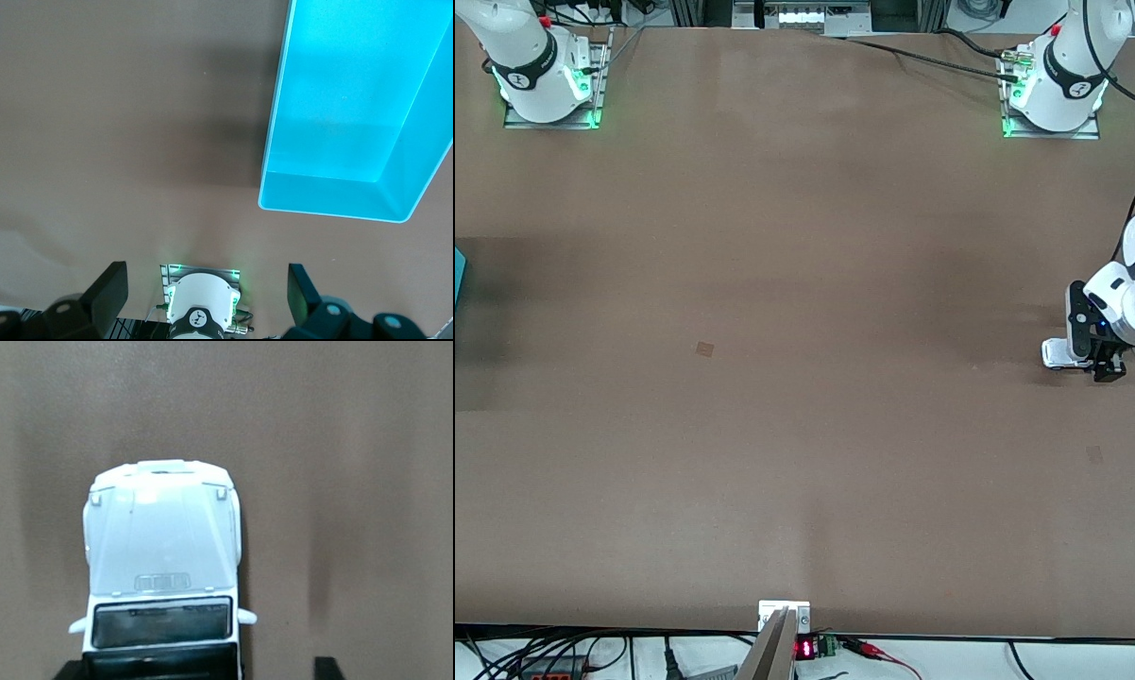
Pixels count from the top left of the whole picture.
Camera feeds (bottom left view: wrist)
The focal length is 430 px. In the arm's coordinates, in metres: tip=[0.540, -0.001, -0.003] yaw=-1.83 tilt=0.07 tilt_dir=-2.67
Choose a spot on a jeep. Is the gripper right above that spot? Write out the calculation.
Jeep: at (163, 606)
Where the gripper would land: (203, 672)
Error right in the image ~ -0.010 m
Error up in the image ~ 0.038 m
Image right, in the arm's axes = (cos(yaw), sin(yaw)) = (cos(-1.83), sin(-1.83)) = (-0.256, -0.967)
Image up, in the arm's axes = (-sin(yaw), cos(yaw)) = (0.967, -0.256)
Move = error right * image right + error up * image up = -0.010 * (-0.256, -0.967) + 0.038 * (0.967, -0.256) = (0.039, 0.000) m
Goal = tip + move = (0.540, -0.001) + (0.039, 0.000) = (0.579, -0.001) m
Length of the move = sqrt(0.039**2 + 0.000**2) = 0.039 m
Lined up (within 0.02 m)? 0.039 >= 0.02, so no
